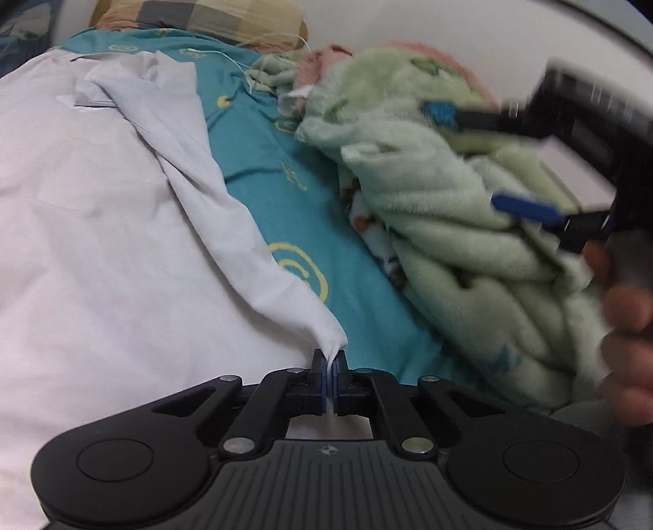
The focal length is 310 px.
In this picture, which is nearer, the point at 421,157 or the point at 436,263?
the point at 421,157

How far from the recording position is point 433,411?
3.10 inches

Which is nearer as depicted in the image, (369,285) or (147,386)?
(147,386)

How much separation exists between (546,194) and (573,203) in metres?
0.045

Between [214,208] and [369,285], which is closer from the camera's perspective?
[214,208]

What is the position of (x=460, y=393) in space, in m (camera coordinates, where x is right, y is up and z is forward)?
(0.041, -0.034, 0.086)

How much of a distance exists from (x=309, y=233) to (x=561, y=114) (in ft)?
0.855

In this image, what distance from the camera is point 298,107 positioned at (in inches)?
18.35

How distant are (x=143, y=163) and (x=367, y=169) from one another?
225 millimetres

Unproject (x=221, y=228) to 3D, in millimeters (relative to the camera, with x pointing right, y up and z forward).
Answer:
(-73, 38, 194)

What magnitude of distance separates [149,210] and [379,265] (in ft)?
0.881

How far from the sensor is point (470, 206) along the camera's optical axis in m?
0.282

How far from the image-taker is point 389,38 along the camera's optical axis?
0.952 m

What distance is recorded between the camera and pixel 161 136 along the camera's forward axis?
238mm

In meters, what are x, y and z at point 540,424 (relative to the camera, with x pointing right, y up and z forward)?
(0.054, -0.036, 0.058)

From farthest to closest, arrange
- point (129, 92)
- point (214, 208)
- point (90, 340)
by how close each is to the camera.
point (129, 92)
point (214, 208)
point (90, 340)

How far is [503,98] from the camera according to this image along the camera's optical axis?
63.6 cm

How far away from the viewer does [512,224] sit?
28.6 cm

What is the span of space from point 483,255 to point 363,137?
19.4cm

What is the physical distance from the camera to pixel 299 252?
0.278 m

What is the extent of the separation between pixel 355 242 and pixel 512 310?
0.680 feet

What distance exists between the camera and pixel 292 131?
1.733ft

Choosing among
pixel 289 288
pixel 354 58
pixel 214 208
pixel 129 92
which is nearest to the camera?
pixel 289 288
